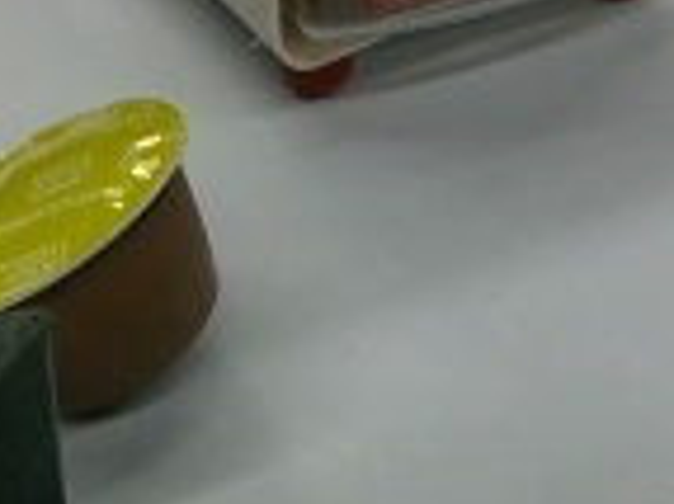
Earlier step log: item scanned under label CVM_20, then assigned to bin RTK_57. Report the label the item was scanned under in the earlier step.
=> The item was scanned under label CVM_20.
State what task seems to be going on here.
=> The task isn't clear from this view, but it may involve picking up or sorting small items on a flat surface.
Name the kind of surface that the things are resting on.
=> A plain, light grey or white surface.
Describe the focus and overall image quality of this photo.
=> The image is blurry and low in resolution, with soft edges throughout.
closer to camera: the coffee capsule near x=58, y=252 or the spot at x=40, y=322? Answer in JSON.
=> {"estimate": "spot at x=40, y=322"}
